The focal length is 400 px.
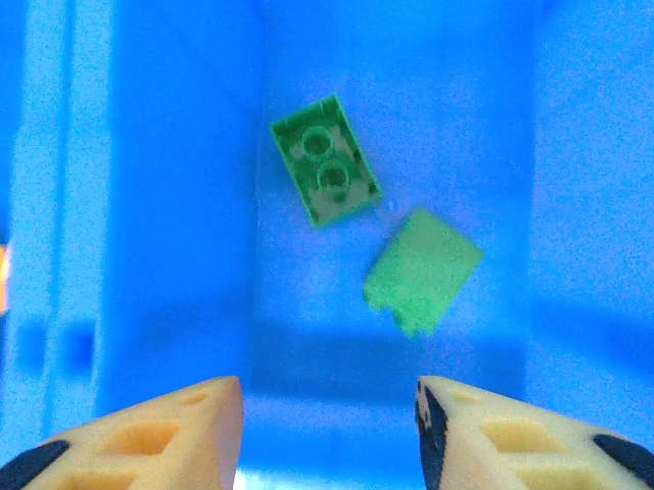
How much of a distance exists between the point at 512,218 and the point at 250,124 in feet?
0.408

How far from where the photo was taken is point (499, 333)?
18.0 cm

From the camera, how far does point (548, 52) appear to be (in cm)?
17.3

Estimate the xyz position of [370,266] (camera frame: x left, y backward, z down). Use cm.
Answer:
(-2.2, -18.6, 1.0)

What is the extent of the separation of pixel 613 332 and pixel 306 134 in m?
0.128

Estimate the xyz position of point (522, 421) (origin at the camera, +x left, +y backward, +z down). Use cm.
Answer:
(-3.5, -6.9, 3.0)

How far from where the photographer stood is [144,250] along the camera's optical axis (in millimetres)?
98

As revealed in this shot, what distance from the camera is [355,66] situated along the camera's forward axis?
19.0 cm

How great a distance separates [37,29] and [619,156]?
0.517 ft

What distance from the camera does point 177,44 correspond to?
11.0 cm

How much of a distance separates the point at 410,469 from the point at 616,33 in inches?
7.35

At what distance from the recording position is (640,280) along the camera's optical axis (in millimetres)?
111

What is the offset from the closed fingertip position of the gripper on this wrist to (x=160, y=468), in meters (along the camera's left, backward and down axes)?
(0.025, 0.036, -0.003)

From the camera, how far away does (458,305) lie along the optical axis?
0.597ft

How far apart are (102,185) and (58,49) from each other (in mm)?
31

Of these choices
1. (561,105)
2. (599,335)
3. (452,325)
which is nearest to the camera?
(599,335)

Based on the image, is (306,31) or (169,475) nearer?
(169,475)

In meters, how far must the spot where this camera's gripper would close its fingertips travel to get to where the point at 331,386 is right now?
0.099

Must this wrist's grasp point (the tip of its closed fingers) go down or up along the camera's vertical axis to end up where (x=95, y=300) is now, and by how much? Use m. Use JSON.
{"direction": "up", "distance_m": 0.024}

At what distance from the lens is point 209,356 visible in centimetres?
14.0

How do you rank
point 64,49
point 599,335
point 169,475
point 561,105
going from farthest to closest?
point 561,105, point 599,335, point 64,49, point 169,475

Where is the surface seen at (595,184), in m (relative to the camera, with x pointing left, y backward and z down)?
(-0.091, -0.133, -0.021)

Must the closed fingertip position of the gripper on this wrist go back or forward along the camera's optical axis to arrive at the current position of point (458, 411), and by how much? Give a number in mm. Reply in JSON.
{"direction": "back", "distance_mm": 21}

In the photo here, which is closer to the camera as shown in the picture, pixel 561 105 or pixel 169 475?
pixel 169 475

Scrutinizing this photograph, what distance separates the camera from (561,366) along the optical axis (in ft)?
0.487

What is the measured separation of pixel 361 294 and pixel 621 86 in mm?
121
